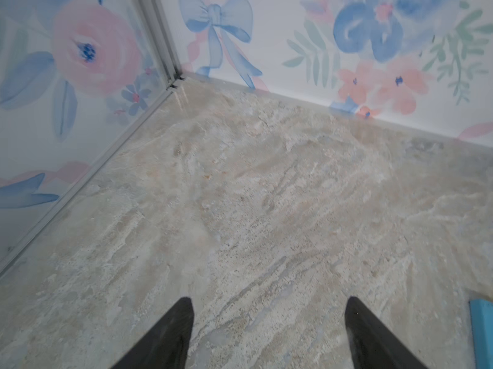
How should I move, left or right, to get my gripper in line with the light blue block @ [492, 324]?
I'd say right.
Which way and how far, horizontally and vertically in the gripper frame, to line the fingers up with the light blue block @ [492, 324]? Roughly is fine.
It's 0.22 m right and 0.12 m down in the gripper's frame.
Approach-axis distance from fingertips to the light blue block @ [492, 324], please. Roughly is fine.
Looks like 0.06 m.
